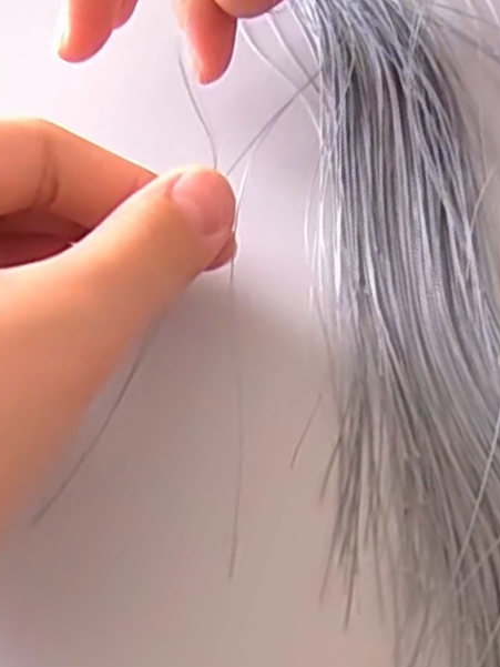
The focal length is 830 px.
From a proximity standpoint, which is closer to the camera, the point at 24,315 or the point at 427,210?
the point at 24,315

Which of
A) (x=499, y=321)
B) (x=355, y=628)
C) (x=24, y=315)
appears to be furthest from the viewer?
(x=499, y=321)

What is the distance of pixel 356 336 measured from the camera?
178 millimetres

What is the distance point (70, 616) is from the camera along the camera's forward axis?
6.28 inches

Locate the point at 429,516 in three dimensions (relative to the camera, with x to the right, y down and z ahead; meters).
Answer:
(0.033, 0.033, 0.161)

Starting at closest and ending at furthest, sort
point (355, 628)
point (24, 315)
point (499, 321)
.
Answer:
point (24, 315), point (355, 628), point (499, 321)

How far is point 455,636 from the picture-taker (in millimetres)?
151

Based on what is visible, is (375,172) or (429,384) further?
(375,172)

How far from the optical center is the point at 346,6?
0.717 ft

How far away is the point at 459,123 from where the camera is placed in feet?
0.66

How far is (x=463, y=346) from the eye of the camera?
17.7 cm

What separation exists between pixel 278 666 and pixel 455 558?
1.44 inches

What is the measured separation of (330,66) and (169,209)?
0.08 meters

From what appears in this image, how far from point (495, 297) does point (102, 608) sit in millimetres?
101

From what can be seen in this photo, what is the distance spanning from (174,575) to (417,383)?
6.0cm

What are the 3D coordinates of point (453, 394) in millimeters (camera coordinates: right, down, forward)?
(41, 12, 172)

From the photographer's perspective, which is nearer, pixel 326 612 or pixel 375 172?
pixel 326 612

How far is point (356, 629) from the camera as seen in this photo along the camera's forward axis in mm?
155

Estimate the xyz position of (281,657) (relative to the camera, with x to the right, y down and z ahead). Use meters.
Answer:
(0.005, 0.056, 0.154)

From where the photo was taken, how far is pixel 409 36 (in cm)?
21.5

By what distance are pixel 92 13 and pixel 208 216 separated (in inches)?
2.17

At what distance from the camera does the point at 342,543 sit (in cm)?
16.1
